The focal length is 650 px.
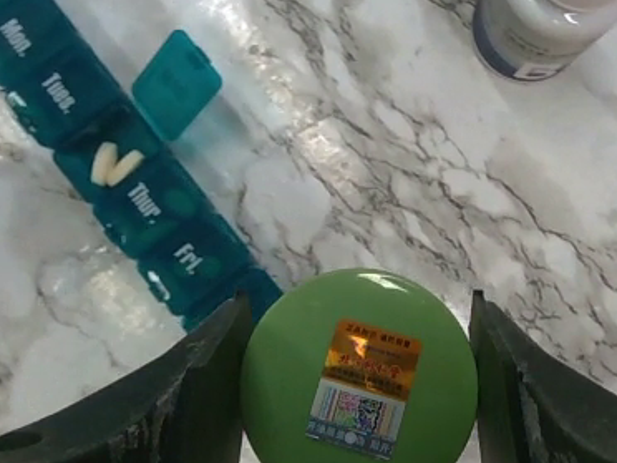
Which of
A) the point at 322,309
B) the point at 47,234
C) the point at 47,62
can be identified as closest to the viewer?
the point at 322,309

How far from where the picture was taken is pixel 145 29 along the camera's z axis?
0.298 metres

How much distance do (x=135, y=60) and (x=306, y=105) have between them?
7.7 cm

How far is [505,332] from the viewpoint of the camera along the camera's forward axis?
0.384 ft

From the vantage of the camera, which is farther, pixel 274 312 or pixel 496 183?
pixel 496 183

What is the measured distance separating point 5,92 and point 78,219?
59mm

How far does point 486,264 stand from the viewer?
0.283 metres

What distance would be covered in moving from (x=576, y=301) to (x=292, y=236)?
0.130 m

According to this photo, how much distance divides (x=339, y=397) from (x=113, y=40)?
0.224m

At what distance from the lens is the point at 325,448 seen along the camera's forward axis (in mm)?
129

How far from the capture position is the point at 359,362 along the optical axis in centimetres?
13.2

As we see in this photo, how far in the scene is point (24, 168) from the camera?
298 millimetres

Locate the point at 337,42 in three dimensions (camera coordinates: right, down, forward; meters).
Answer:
(0.014, -0.085, 0.292)

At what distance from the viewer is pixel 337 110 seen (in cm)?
29.1

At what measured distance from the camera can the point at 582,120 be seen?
283mm

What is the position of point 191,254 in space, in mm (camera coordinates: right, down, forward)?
(-46, 9, 267)

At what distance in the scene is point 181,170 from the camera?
272 mm

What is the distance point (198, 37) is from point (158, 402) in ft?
0.767

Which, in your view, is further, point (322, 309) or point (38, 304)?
point (38, 304)

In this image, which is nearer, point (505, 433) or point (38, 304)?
point (505, 433)

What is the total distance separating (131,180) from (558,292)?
188mm

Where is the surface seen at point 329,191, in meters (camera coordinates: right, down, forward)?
(0.010, -0.018, 0.289)

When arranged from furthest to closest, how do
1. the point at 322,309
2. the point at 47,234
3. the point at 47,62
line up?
1. the point at 47,234
2. the point at 47,62
3. the point at 322,309
